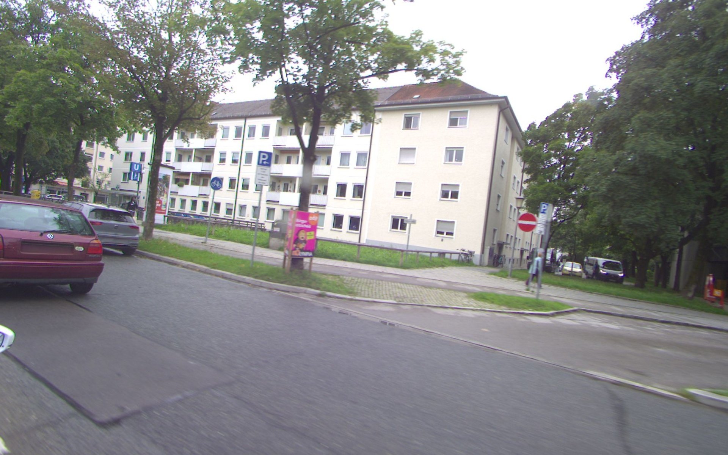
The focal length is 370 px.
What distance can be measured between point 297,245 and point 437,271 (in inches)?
359

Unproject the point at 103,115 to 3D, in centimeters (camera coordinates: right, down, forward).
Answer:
(-1280, -574, 1828)

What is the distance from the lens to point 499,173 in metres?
31.7

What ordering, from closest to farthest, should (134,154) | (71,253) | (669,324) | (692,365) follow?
1. (71,253)
2. (692,365)
3. (669,324)
4. (134,154)

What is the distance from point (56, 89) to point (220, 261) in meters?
11.1

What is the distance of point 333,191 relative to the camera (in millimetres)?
36424

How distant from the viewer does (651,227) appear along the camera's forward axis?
48.6ft

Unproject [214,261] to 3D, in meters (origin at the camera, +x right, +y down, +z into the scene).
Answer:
(-4.66, 0.72, 11.53)

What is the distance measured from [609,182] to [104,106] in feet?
72.2

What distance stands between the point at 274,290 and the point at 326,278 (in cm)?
223

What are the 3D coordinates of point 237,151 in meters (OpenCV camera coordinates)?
(-14.98, -9.73, 43.57)

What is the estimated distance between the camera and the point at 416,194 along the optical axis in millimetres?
32051

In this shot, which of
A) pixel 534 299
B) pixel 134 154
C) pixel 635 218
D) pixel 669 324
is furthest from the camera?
pixel 134 154

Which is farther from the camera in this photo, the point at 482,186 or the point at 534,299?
the point at 482,186

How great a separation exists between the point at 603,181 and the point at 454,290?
8036 mm

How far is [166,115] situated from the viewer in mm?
14445

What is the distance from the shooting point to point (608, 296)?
17.0m

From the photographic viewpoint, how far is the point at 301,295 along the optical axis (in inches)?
356

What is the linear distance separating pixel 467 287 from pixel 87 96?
677 inches

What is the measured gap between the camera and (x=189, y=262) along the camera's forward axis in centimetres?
1138

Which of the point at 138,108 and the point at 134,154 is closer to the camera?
the point at 138,108

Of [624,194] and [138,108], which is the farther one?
[624,194]

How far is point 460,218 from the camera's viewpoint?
30.0 meters
